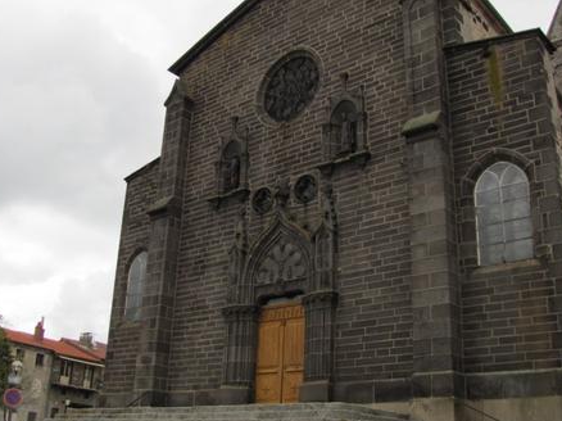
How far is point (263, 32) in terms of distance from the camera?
19.5 metres

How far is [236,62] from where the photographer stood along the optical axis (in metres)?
19.9

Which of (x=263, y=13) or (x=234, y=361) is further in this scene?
(x=263, y=13)

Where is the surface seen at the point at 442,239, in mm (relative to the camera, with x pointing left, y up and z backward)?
(-3093, -554, -13292)

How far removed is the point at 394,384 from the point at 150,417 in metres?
4.89

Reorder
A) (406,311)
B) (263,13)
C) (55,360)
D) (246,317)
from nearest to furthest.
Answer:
(406,311) < (246,317) < (263,13) < (55,360)

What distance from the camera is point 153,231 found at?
19262 millimetres

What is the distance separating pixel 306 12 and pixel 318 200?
18.8 feet

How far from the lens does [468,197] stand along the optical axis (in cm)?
1382

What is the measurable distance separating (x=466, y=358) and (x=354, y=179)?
4772 mm

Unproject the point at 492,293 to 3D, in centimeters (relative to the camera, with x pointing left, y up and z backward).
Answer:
(-392, -154, -1290)

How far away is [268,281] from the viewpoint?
53.6 feet

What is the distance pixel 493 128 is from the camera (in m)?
14.0

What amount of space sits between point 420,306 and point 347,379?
2319 mm

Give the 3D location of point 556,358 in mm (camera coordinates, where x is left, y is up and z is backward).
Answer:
(-4663, -2514, -11829)

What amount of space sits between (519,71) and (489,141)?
1.58 metres

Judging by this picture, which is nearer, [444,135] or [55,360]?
[444,135]

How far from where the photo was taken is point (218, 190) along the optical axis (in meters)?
18.4

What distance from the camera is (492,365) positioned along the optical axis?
12462 mm

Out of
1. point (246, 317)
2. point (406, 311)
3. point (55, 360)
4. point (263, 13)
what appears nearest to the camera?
point (406, 311)

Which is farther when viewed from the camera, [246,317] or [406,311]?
[246,317]

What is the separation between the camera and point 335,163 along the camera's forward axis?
16.0 metres

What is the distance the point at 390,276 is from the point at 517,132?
3802 mm
